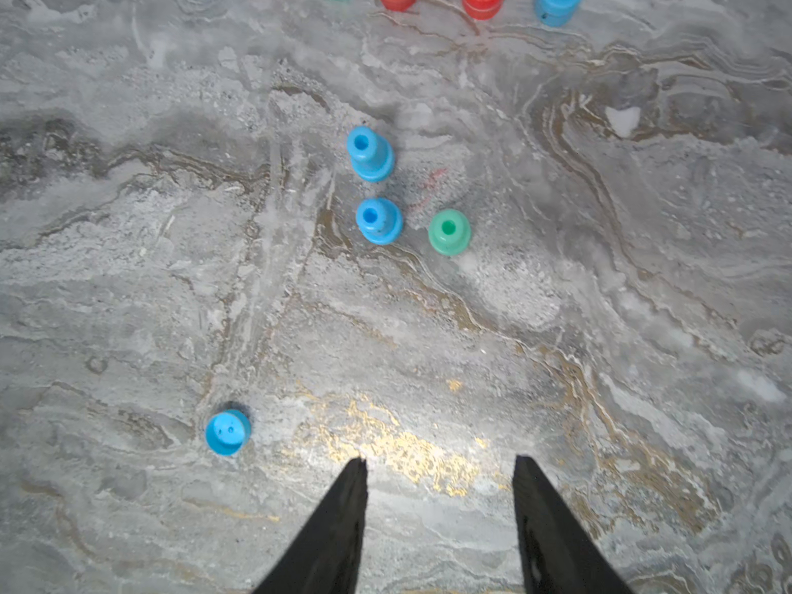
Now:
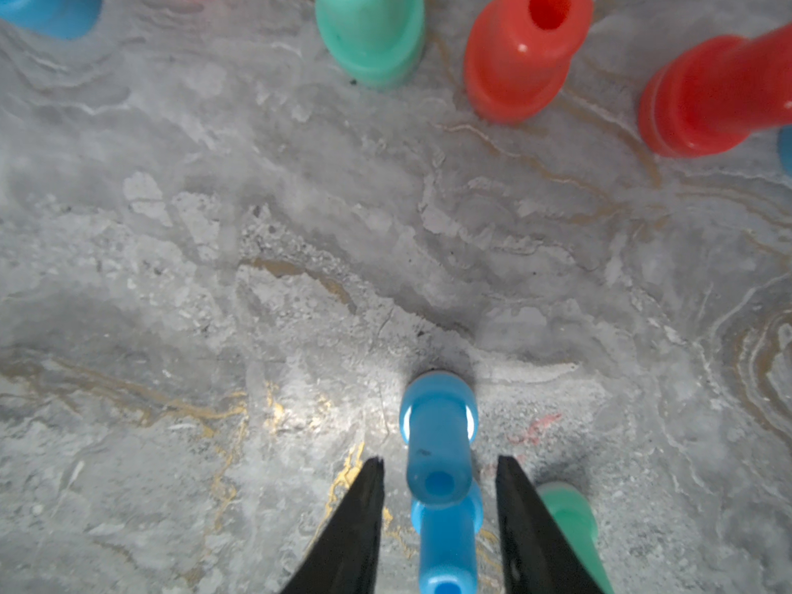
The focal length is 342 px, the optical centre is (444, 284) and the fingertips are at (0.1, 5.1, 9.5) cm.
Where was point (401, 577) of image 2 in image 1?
[359, 295]
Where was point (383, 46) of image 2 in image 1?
out of view
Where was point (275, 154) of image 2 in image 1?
[291, 33]
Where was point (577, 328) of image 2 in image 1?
[448, 113]
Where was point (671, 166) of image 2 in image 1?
[483, 24]
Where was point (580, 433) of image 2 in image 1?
[459, 180]
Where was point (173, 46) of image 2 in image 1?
out of view
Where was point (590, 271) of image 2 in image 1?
[450, 81]
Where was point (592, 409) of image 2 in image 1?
[464, 164]
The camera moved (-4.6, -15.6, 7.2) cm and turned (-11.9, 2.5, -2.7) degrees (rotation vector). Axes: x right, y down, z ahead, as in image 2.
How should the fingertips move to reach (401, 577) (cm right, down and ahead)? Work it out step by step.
In image 1: (359, 295)
Lens distortion: small
Corrected for the turn = (359, 295) rotated by (11.9, -2.5, 2.7) degrees = (343, 219)
Shift in y = 219 - 577 = -358 px
Pixels from centre = 219 - 284 = -65 px
Depth = (focal length * move down - pixels from centre * move ahead) / shift = (342 * (-15.6) - (-65) * 7.2) / (-358) = (-5335.2 - (-468)) / (-358) = -4867.2 / (-358) = 13.6 cm
Right of the camera: about -1.7 cm
Down from the camera: about 10.9 cm
Offset = (right, down, depth) - fingertips = (-1.7, 10.9, 13.6) - (0.1, 5.1, 9.5) = (-1.8, 5.8, 4.1) cm
Is that point where the fingertips would close? no
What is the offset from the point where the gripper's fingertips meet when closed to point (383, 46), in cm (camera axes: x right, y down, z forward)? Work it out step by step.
In image 1: out of view, so can't triangulate
Depth: about 8.0 cm
Right of the camera: about -1.4 cm
Down from the camera: about -5.2 cm
Offset = (right, down, depth) - fingertips = (-1.4, -5.2, 8.0) - (0.1, 5.1, 9.5) = (-1.5, -10.3, -1.5) cm
Is that point where the fingertips would close? no
